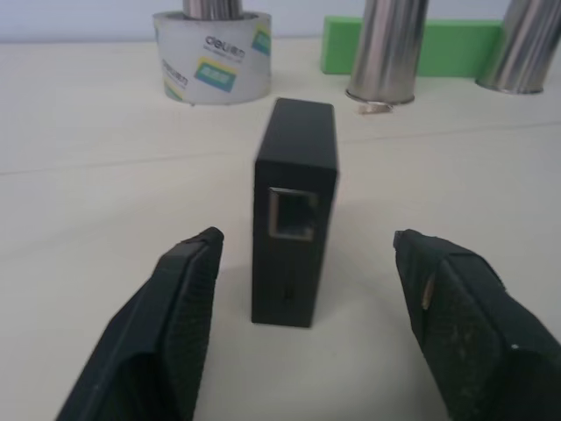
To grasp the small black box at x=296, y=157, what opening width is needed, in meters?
0.019 meters
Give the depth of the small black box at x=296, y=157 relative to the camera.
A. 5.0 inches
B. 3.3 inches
B
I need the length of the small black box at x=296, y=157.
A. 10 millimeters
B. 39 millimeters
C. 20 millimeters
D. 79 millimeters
D
